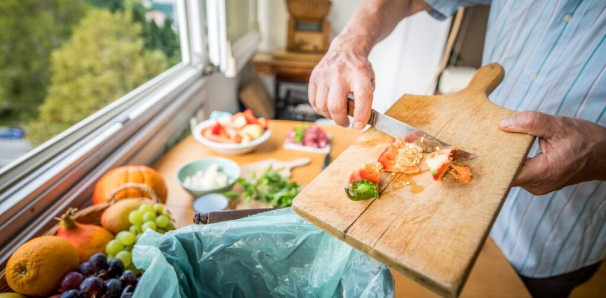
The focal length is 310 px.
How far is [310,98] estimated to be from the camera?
2.72 feet

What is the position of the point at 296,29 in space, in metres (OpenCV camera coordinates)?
(-0.06, -1.10, 2.86)

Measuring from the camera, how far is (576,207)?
2.82 feet

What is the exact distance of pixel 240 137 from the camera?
1.32 metres

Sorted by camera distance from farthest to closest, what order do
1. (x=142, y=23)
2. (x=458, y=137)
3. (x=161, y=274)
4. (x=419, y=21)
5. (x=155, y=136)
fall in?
(x=419, y=21)
(x=142, y=23)
(x=155, y=136)
(x=458, y=137)
(x=161, y=274)

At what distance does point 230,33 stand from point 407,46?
1.46m

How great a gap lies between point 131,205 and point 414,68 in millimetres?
2499

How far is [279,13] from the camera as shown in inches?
123

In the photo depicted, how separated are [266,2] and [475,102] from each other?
2.68 m

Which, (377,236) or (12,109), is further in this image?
(12,109)

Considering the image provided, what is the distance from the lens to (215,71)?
214 centimetres

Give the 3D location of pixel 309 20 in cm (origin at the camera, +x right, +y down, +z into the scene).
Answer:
(6, -116, 279)

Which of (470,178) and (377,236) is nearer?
(377,236)

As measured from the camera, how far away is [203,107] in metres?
2.04

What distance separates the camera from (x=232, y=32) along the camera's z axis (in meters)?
2.34

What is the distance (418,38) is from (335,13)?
90cm

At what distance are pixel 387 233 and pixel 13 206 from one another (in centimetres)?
86

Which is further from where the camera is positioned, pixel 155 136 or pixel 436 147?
pixel 155 136

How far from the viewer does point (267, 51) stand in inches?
124

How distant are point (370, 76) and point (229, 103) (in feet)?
6.79

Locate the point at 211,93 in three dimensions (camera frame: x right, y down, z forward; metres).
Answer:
(-0.64, -0.38, 2.15)

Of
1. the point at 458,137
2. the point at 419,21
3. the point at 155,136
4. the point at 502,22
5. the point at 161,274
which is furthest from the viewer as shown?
the point at 419,21

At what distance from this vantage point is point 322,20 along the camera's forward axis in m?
2.80
